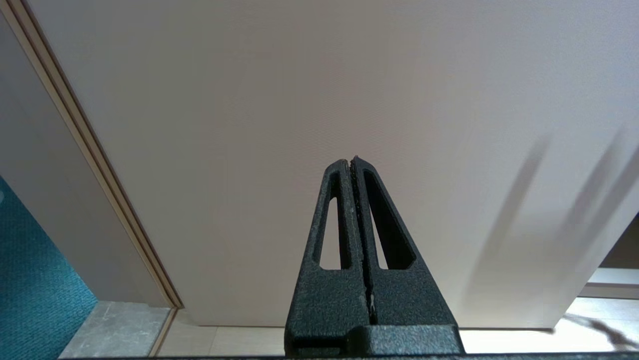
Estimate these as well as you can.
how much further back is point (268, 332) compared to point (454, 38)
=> 434mm
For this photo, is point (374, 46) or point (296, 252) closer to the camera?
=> point (374, 46)
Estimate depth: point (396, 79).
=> 471mm
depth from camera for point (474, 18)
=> 420mm
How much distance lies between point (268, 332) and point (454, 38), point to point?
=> 797mm
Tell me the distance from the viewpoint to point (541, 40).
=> 433mm
